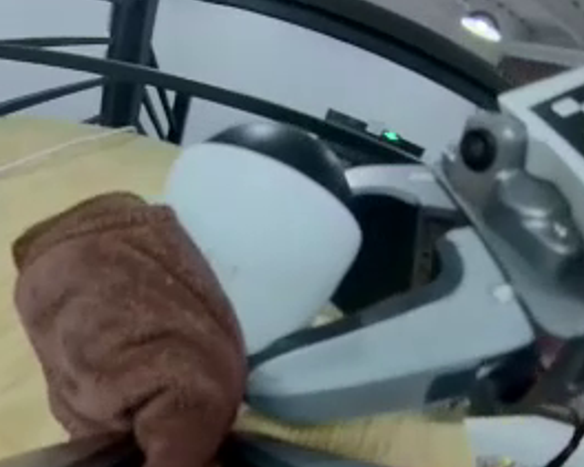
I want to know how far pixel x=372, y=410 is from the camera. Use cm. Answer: 9.9 centimetres
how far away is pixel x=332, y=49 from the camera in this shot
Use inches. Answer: 198.7 inches
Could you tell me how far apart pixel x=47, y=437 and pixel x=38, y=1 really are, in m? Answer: 3.038 metres
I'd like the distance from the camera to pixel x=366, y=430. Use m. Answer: 0.163 metres
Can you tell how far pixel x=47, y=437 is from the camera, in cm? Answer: 8.8 centimetres
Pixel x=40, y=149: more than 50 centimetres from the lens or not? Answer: No
